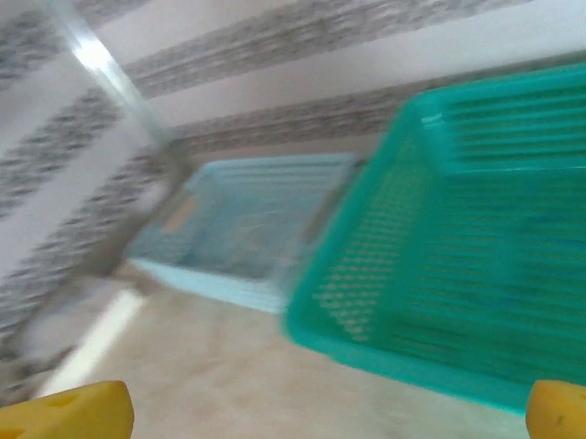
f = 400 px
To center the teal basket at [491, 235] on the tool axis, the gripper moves 17.5 cm right and 10.1 cm down.
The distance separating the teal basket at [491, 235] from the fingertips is 38.1 cm.
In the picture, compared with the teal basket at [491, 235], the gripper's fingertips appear lower.
